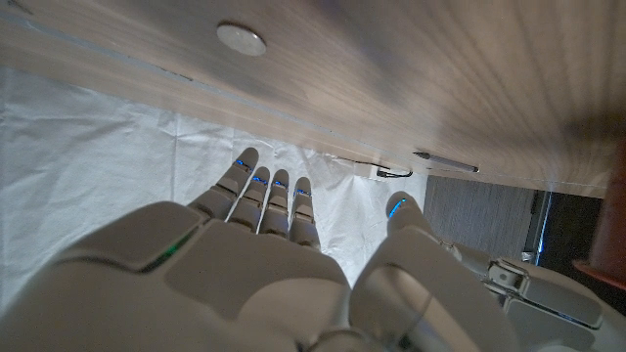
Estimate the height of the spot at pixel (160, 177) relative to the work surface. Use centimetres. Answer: It's 11.8 cm up.
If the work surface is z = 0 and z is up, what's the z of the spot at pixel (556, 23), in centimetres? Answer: Its height is 0.0 cm.
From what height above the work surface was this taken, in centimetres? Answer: The camera is at 5.4 cm.
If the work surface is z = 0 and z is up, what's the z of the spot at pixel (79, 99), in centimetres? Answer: Its height is 1.7 cm.
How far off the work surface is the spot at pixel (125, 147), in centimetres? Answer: Its height is 7.6 cm.
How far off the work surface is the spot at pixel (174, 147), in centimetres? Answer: It's 6.2 cm up.
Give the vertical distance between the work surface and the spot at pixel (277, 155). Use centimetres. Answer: It's 3.5 cm up.
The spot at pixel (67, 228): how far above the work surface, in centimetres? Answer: It's 20.3 cm up.
